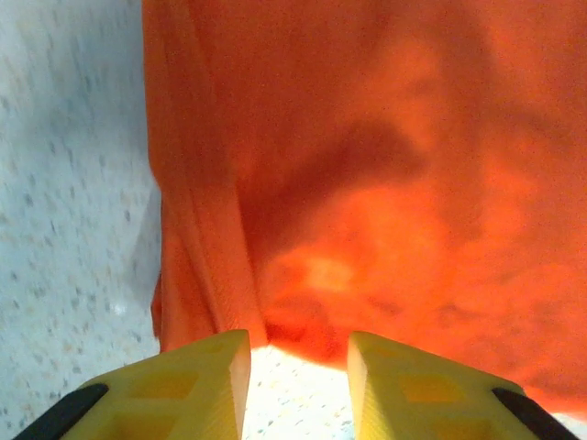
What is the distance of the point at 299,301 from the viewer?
0.175 meters

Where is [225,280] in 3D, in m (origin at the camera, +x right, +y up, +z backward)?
(-0.030, -0.027, -0.156)

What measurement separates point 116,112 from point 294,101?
0.258 ft

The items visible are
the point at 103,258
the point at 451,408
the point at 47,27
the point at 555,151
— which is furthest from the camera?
the point at 555,151

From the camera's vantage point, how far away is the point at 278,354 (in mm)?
198

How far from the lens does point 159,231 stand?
0.170 meters

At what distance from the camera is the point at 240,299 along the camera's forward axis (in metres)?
0.159

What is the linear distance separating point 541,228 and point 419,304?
0.086 m

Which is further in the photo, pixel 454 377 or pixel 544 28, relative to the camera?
pixel 544 28

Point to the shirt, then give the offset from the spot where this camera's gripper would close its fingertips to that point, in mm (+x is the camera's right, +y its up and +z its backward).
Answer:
(367, 138), offset (34, 73, -77)

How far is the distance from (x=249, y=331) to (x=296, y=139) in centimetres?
9.0

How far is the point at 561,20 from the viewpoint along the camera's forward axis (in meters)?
0.184

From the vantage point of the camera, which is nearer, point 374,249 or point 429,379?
point 429,379

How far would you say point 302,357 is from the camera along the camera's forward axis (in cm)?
17.8

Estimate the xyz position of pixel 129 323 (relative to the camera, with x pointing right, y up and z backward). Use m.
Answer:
(-0.082, -0.052, -0.178)

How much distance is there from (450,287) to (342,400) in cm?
9.4

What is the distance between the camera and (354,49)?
165 millimetres

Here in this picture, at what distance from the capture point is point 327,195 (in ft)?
0.550
